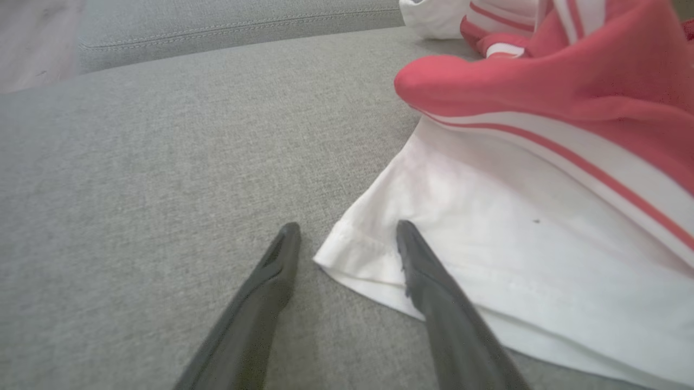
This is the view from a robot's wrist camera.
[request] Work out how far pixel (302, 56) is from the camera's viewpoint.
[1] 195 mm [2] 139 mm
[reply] 1
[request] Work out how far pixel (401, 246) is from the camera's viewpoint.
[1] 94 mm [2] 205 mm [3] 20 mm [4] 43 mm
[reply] 1
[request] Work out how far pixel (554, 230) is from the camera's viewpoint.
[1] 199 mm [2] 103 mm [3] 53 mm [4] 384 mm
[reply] 2
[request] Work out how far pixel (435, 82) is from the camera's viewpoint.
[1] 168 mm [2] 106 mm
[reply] 2
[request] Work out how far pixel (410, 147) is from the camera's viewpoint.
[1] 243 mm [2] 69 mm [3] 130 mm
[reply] 3
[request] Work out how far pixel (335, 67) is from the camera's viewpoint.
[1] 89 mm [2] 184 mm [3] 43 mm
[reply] 2
